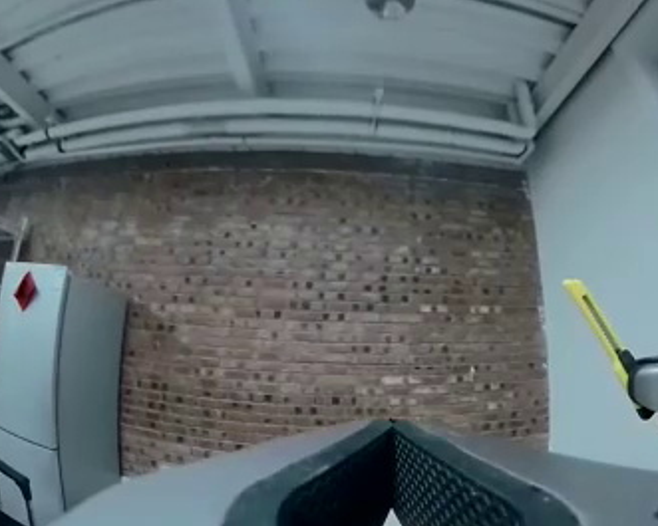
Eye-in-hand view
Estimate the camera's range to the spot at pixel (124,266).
approx. 177.8 cm

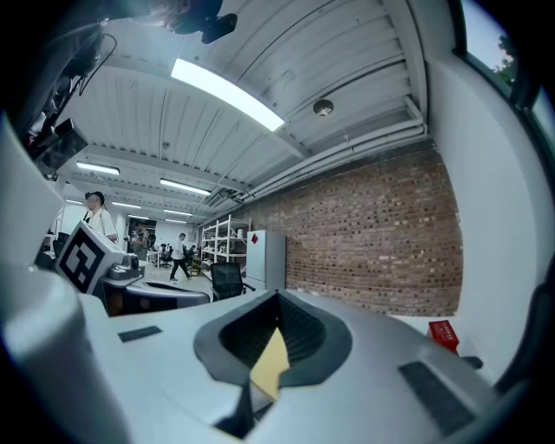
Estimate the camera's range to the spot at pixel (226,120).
approx. 136.9 cm

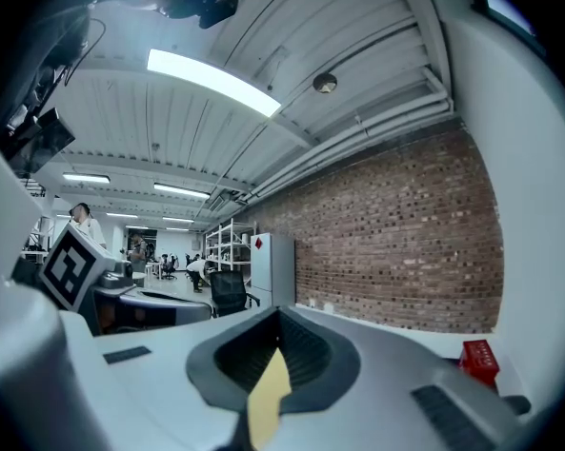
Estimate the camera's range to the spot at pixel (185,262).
approx. 469.2 cm

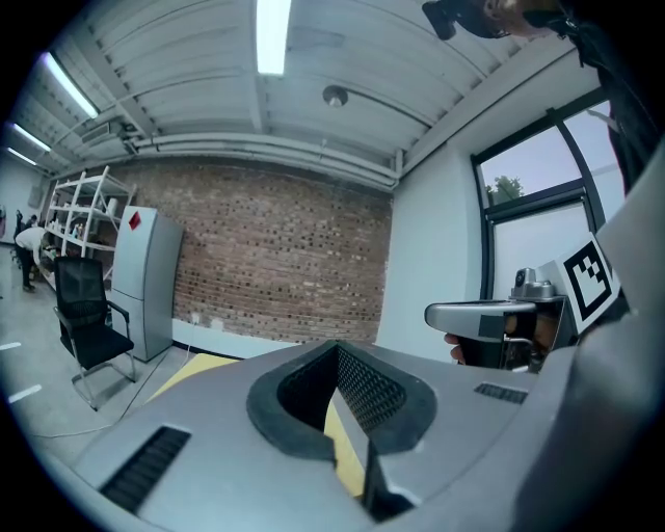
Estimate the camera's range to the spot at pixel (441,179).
approx. 124.1 cm

